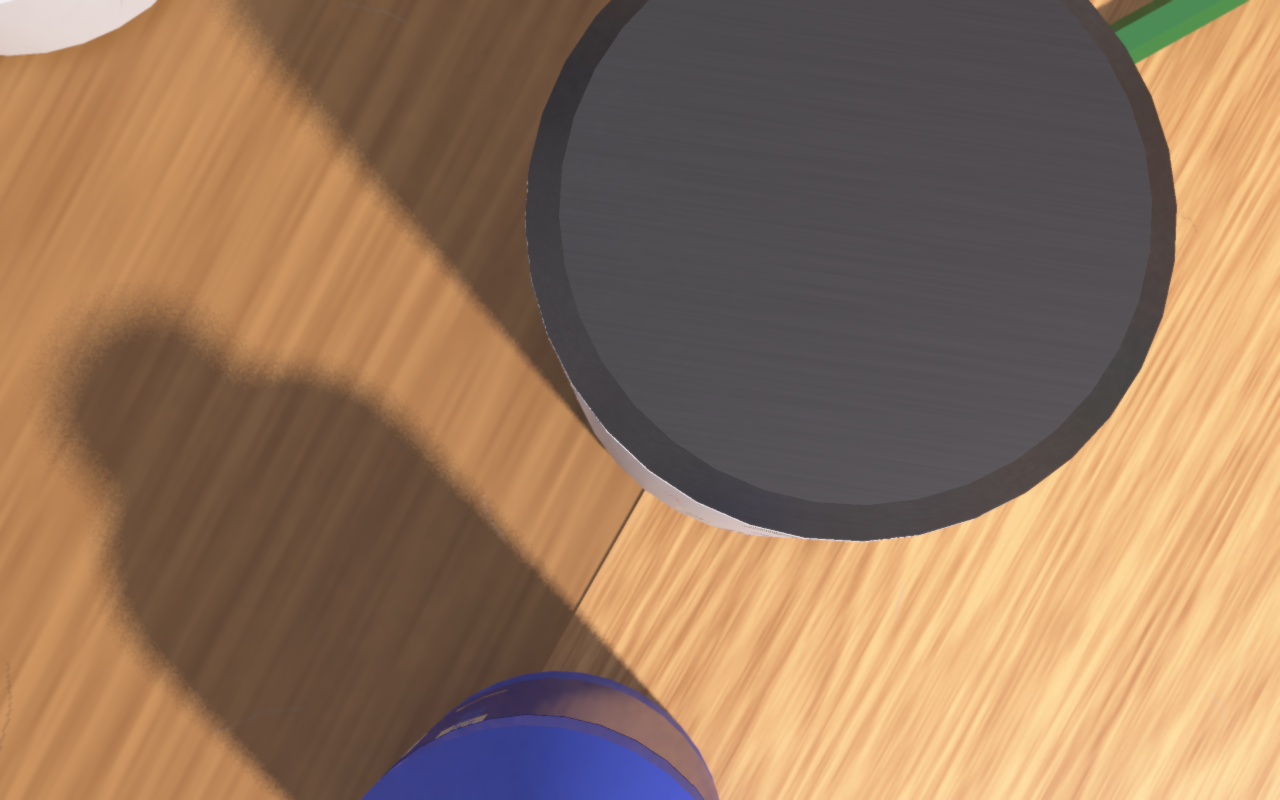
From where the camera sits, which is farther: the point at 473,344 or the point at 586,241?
the point at 473,344

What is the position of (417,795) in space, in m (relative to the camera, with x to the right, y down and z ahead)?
(-0.027, 0.048, 0.211)

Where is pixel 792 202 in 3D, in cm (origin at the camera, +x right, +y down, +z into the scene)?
(1.7, -2.2, 19.4)

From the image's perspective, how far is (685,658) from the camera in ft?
0.984

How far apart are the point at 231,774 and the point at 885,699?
0.370ft

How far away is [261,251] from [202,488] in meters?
0.042

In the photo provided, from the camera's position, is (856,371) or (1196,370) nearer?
(856,371)

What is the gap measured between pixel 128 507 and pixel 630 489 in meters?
0.087

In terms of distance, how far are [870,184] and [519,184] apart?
122 millimetres

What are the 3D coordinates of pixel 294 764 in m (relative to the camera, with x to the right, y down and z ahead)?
(-0.059, 0.062, 0.299)

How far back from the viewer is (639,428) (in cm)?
19.4

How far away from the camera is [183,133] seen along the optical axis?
0.307m

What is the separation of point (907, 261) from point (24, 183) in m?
0.179

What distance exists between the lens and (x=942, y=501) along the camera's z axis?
19.3 centimetres

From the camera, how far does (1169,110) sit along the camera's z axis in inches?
12.08

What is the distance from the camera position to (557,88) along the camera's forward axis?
19.9 cm

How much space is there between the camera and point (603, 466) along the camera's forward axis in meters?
0.303

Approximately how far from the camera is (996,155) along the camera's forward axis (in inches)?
7.67

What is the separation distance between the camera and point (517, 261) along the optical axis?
30.6 centimetres

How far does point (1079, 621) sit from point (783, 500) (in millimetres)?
126

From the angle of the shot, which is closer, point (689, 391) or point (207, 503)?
point (689, 391)
